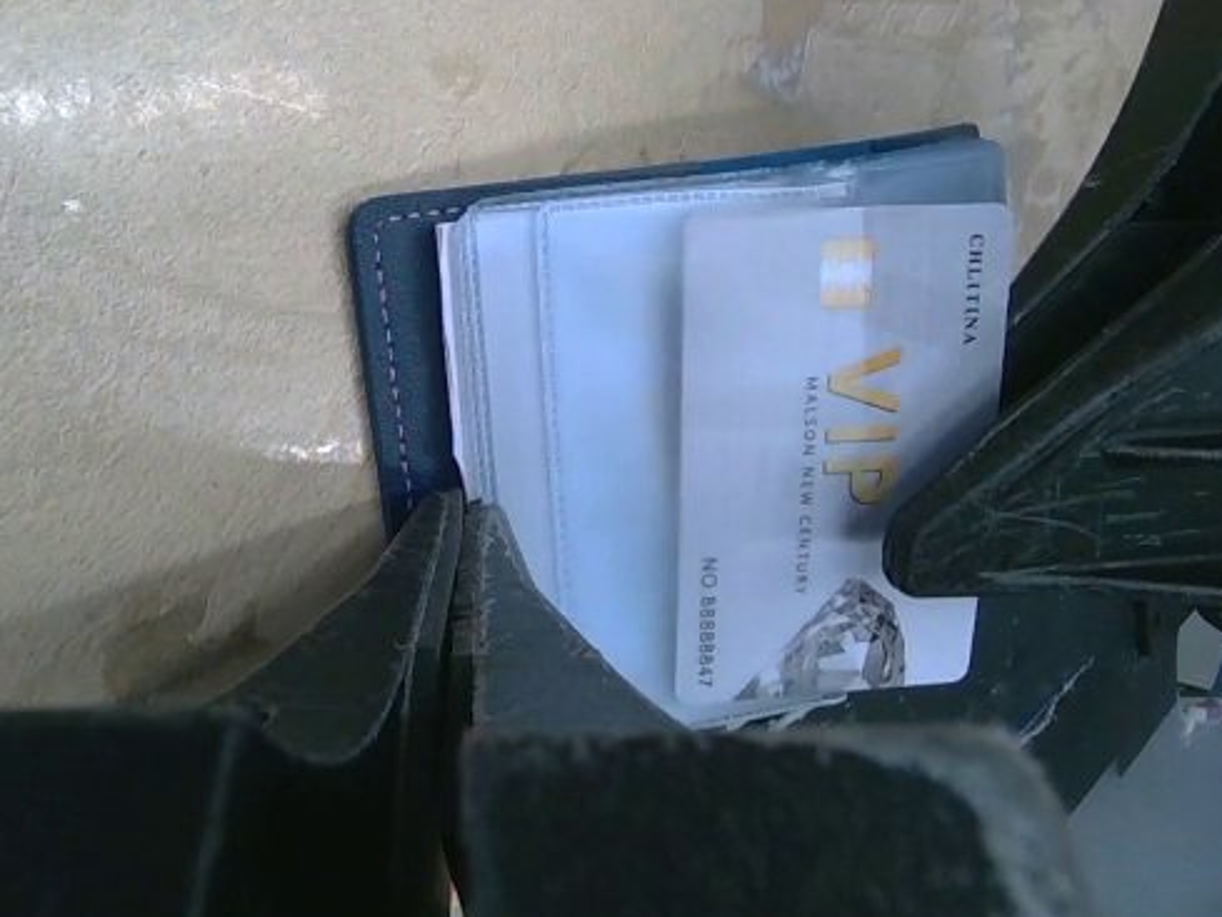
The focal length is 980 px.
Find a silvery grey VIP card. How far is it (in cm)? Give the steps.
Pixel: (825, 428)
Opposite edges: (837, 691), (846, 208)
Size in the image = √((846 − 837)² + (691 − 208)²) = 483 px
True size ≈ 8.1 cm
Distance = focal length × true size ÷ size in the image = 980 × 8.1 ÷ 483 = 16.4 cm
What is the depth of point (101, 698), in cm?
12.3
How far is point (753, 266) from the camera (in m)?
0.146
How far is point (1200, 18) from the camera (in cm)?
16.1
